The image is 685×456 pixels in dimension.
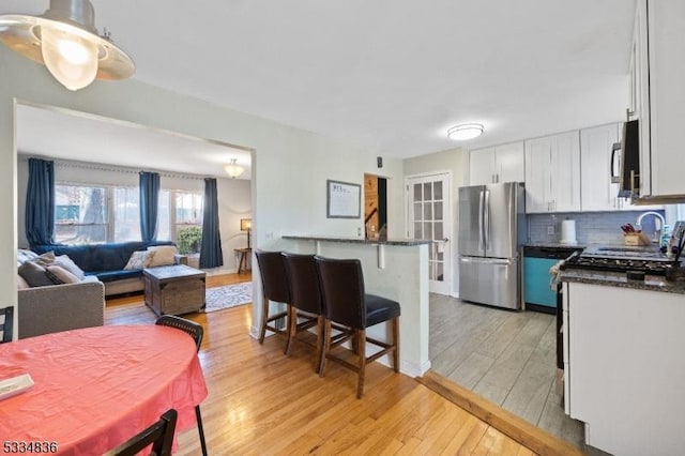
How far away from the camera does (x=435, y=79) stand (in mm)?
2309

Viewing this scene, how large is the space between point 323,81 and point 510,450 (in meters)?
2.73

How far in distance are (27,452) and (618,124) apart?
4.99m

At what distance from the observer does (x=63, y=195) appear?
17.0ft

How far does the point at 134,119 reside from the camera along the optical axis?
88.6 inches

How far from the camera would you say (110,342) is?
4.13ft

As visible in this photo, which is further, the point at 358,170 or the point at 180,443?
the point at 358,170

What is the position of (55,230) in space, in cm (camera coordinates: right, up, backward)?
(-506, -5, -503)

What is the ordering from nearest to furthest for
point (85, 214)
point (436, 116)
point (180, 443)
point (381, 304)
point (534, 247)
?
point (180, 443)
point (381, 304)
point (436, 116)
point (534, 247)
point (85, 214)

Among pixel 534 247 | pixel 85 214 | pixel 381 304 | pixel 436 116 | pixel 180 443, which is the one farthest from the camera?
pixel 85 214

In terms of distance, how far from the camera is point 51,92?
1.93 metres

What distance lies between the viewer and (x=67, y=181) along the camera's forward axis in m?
5.15

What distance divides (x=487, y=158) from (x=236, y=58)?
145 inches

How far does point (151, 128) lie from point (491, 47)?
2642 mm

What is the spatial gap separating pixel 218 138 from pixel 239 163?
258 centimetres

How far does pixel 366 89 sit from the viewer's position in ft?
8.16

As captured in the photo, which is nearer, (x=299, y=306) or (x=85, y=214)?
(x=299, y=306)

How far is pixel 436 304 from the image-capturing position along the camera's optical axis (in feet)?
13.3

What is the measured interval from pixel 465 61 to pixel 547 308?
314cm

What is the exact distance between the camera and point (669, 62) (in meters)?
1.19

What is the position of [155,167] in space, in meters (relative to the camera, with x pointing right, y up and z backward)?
(-3.79, 1.23, -5.80)

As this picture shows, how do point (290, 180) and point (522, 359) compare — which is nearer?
point (522, 359)

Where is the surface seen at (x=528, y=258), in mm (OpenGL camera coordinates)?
(2407, -395, -3697)
